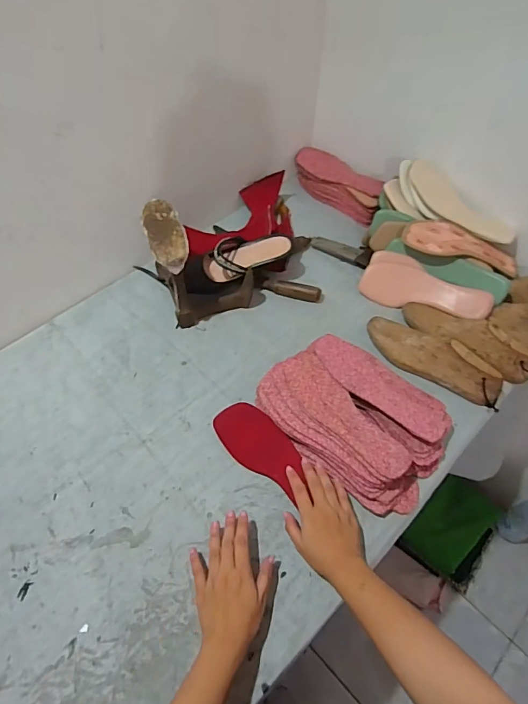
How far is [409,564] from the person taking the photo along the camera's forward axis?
1.22 m

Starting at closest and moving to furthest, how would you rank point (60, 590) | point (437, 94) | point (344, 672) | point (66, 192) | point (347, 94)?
1. point (60, 590)
2. point (66, 192)
3. point (437, 94)
4. point (347, 94)
5. point (344, 672)

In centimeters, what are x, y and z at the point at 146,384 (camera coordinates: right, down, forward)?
(-20.0, 5.6, 74.3)

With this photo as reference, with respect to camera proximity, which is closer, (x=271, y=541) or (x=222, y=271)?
(x=271, y=541)

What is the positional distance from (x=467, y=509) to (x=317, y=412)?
0.90 metres

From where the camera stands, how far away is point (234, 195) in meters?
0.99

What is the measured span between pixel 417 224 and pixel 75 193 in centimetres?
61.4

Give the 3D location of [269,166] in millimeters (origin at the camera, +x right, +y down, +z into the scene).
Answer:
(14, -438, 1027)

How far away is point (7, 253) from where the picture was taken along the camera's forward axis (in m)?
0.70

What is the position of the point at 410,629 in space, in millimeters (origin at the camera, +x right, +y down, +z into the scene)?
(144, 273, 415)

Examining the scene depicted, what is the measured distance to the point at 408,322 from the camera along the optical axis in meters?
0.81

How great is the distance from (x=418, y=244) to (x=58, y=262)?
66.0 cm

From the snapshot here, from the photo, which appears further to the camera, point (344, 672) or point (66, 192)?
point (344, 672)

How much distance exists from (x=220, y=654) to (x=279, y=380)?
367 mm

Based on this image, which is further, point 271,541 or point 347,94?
point 347,94

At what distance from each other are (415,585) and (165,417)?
3.107 feet

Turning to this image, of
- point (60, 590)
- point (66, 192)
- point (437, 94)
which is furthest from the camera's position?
point (437, 94)

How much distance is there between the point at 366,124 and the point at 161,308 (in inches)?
23.73

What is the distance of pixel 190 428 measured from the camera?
69.9cm

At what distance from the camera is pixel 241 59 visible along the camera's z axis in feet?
2.52

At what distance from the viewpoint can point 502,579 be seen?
1.25 meters

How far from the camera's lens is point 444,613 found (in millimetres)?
1196

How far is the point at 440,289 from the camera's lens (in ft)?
2.66
